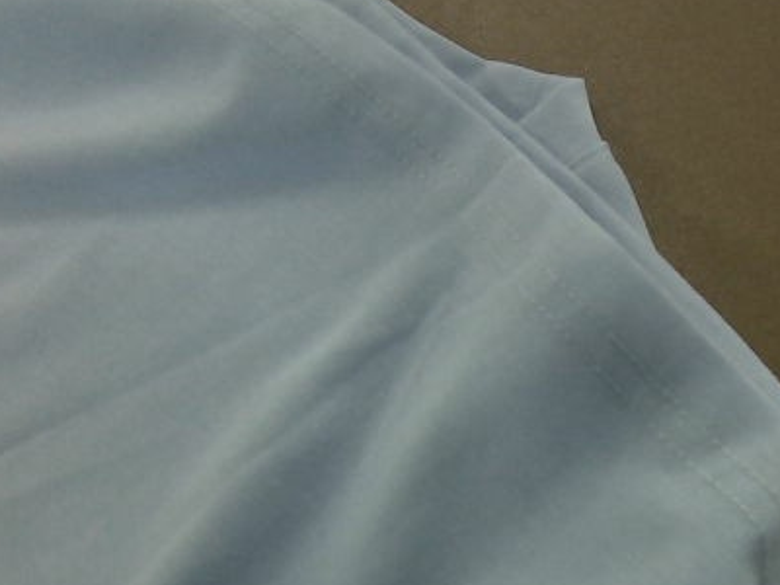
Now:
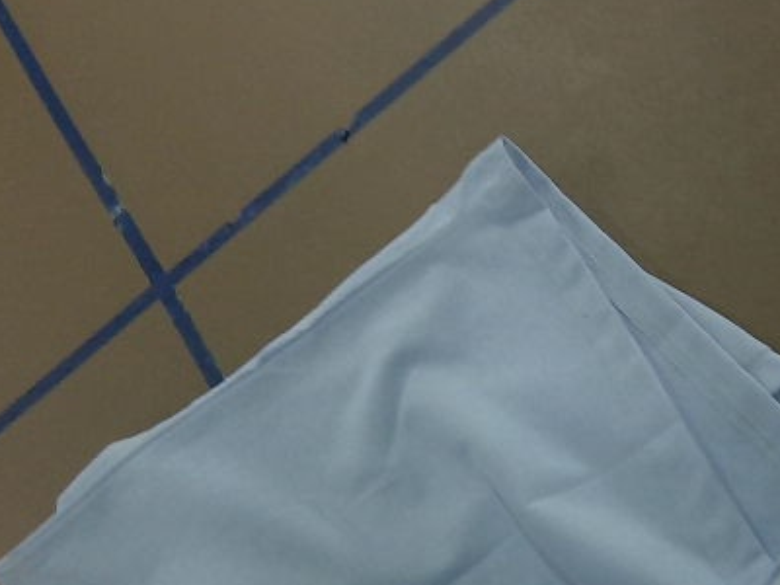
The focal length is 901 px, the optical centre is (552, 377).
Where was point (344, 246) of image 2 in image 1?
out of view
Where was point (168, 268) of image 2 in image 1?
out of view
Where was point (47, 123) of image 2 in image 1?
out of view
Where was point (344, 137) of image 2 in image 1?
out of view
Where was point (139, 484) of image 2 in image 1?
out of view
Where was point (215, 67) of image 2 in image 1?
out of view
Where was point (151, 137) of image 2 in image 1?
out of view
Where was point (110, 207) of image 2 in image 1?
out of view
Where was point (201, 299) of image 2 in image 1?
out of view
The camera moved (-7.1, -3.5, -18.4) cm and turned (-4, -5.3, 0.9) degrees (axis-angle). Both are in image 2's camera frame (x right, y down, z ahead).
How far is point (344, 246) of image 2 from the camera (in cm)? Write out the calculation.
Same point in image 1: out of view, so can't triangulate
Estimated depth ≈ 45.4 cm
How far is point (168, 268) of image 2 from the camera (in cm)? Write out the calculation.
Same point in image 1: out of view, so can't triangulate
Estimated depth ≈ 48.1 cm
